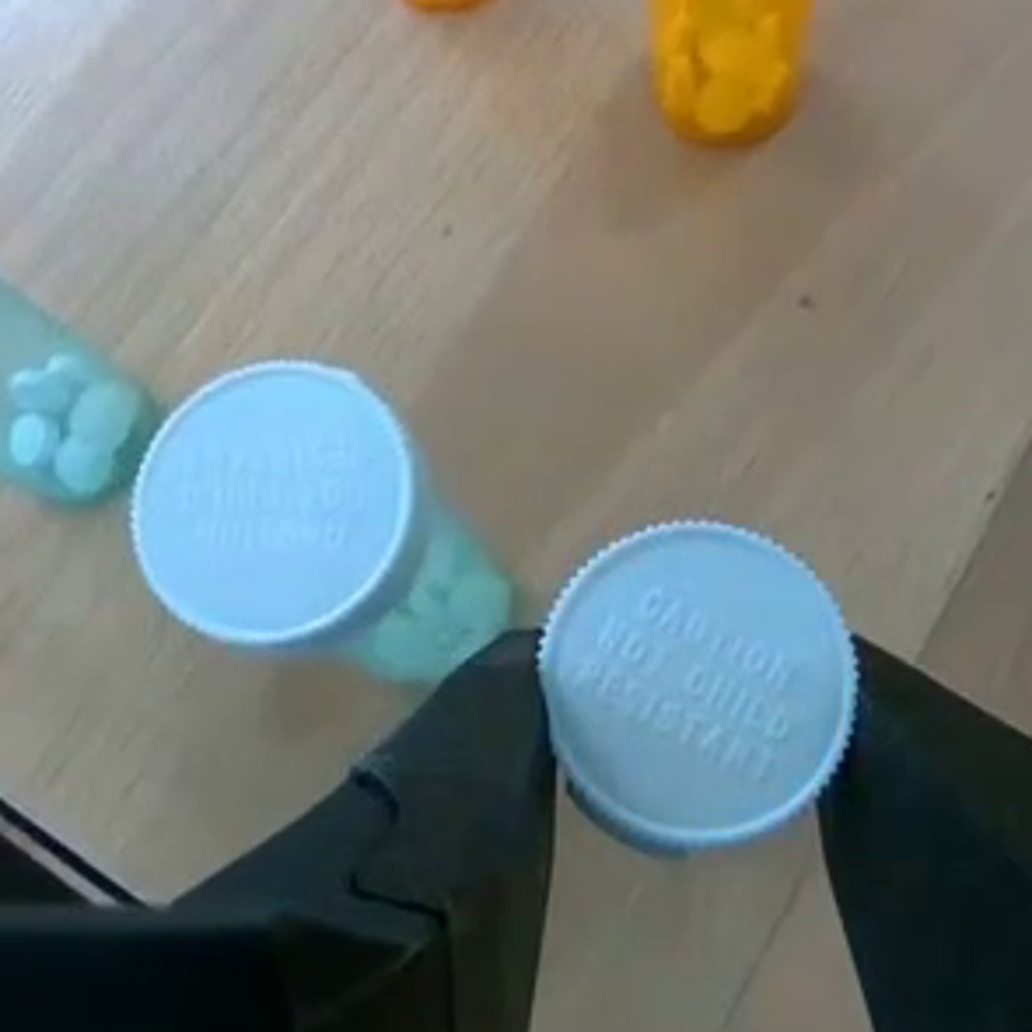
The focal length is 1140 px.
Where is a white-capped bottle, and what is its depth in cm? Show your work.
Location: (694, 683)
Edges: (673, 522), (727, 843)
Size in the image = √((727 − 673)² + (843 − 522)²) = 326 px
Real size ≈ 2.7 cm
Depth = focal length × real size ÷ size in the image = 1140 × 2.7 ÷ 326 = 9.4 cm
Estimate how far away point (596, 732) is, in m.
0.092
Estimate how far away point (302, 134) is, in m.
0.181
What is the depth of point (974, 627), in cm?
29.3
